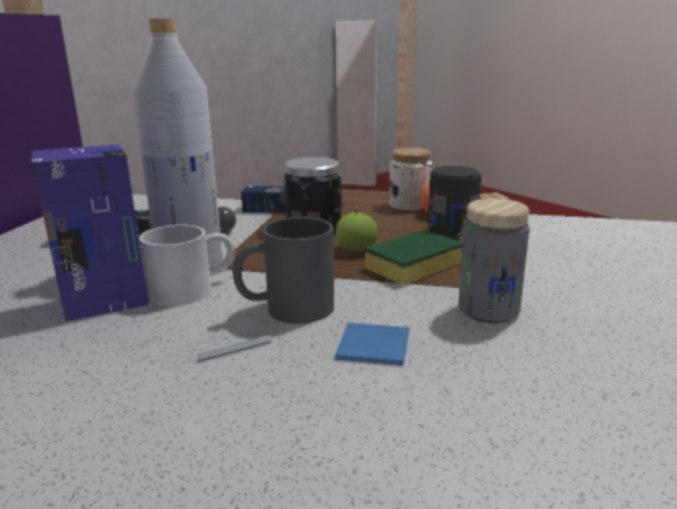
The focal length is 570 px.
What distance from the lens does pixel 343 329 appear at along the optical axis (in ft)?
2.027

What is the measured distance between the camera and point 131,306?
2.207 feet

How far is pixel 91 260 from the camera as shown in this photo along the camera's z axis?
63.6cm

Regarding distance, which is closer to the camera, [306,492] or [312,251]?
[306,492]

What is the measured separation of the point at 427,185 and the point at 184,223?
1.453 feet

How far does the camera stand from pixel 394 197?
1.009 metres

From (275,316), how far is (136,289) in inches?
6.58

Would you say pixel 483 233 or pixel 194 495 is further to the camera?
pixel 483 233

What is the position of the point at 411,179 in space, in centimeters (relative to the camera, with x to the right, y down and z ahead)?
(12.5, -12.9, 98.1)

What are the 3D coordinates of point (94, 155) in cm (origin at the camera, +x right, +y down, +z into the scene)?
(-25.6, -10.4, 61.1)

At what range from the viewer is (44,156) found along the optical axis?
606 millimetres

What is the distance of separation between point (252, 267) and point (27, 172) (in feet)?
1.652

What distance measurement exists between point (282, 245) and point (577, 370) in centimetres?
31.5

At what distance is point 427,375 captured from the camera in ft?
1.750

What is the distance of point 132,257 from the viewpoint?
65.5 cm

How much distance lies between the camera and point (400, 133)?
2743 mm

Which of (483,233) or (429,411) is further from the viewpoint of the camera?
(483,233)
